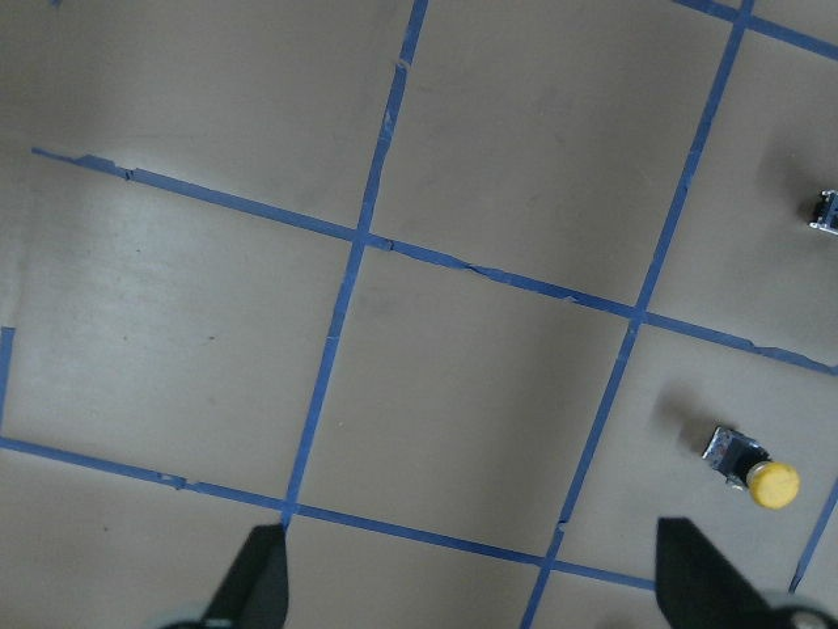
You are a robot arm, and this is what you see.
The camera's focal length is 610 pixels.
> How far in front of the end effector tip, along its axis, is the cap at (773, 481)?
29 centimeters
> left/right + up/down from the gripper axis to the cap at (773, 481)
25 centimeters to the right, then 10 centimeters down
